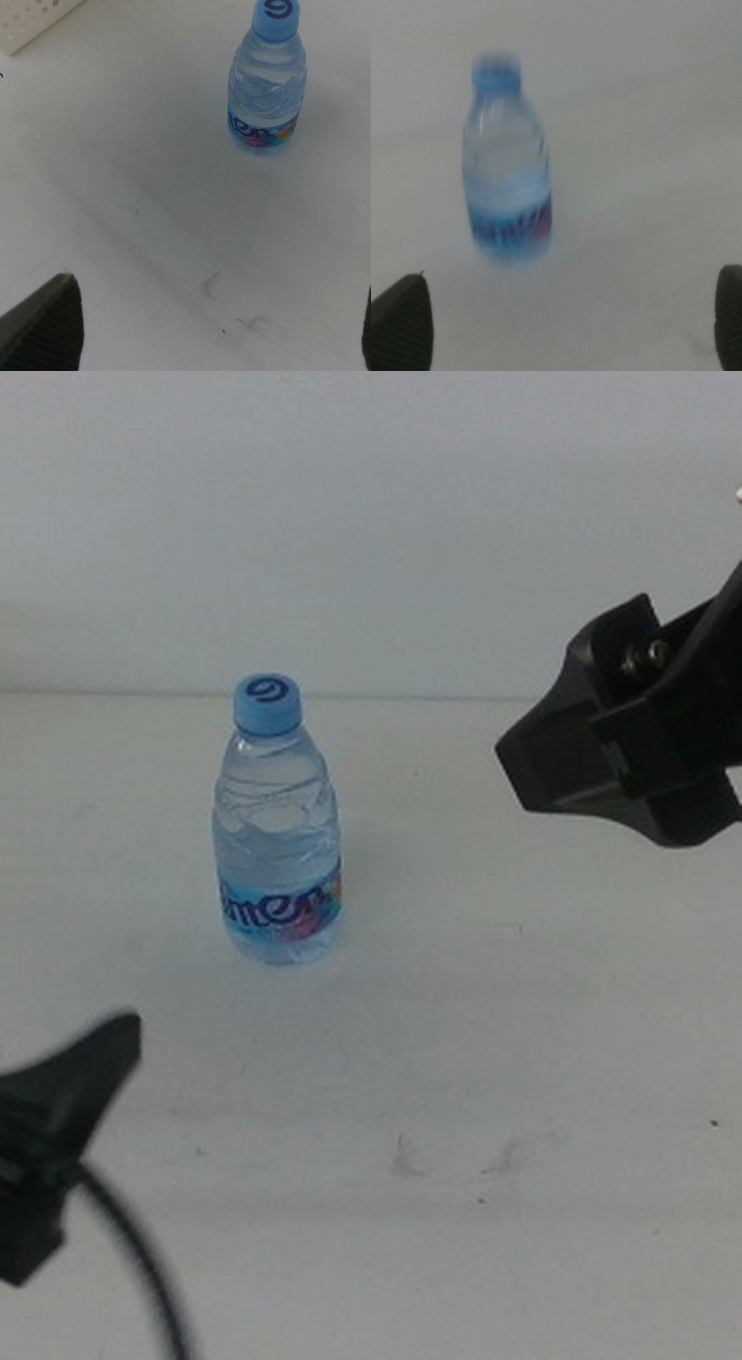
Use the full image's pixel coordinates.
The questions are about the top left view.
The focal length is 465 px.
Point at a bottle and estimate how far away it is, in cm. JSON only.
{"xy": [266, 76], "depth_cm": 33.8}
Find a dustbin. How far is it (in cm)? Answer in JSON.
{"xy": [32, 21], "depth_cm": 49.3}
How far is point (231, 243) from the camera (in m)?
0.410
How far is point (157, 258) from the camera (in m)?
0.408
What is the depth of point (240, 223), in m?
0.417
